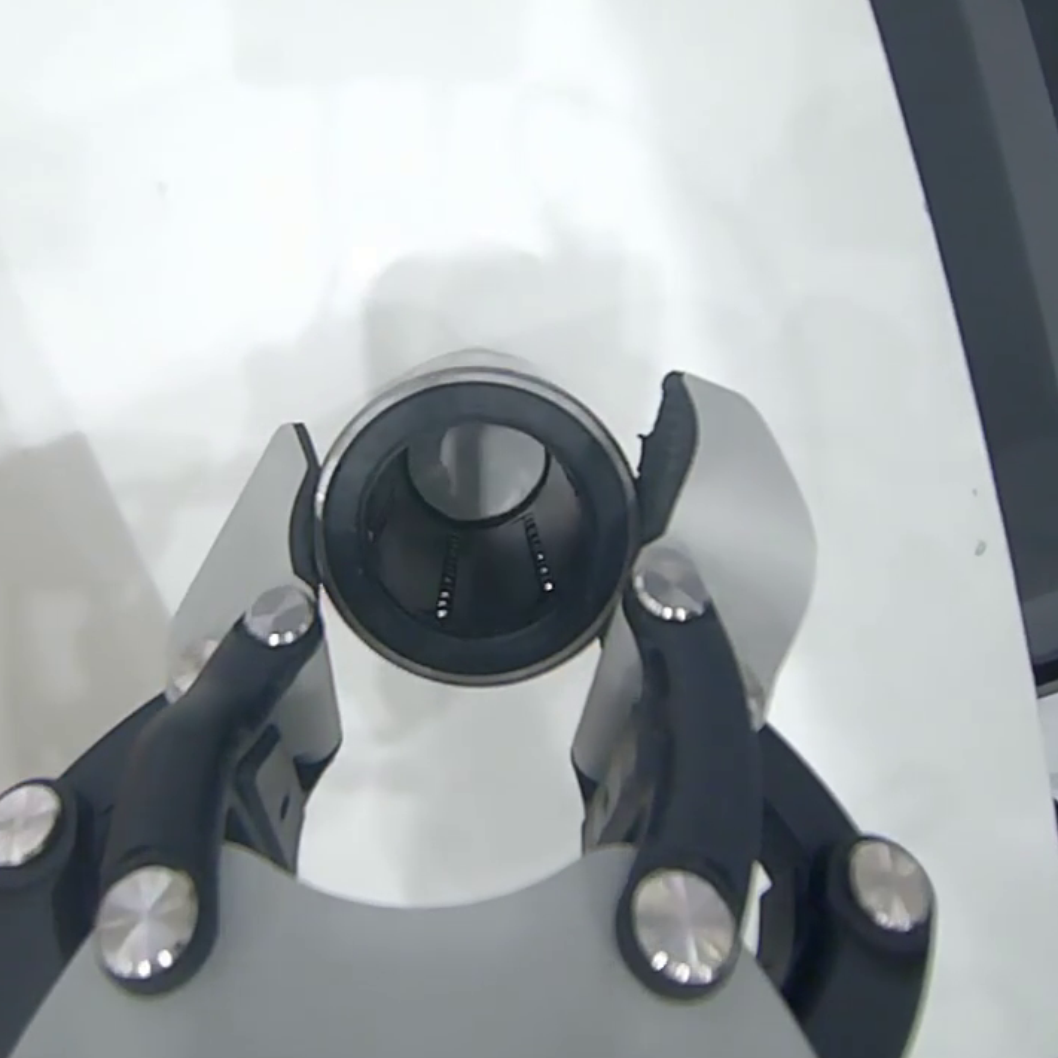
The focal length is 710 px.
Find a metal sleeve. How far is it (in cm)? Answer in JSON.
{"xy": [475, 554], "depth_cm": 12.8}
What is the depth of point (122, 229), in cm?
17.2
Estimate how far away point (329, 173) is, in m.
0.168
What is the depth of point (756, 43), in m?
0.158
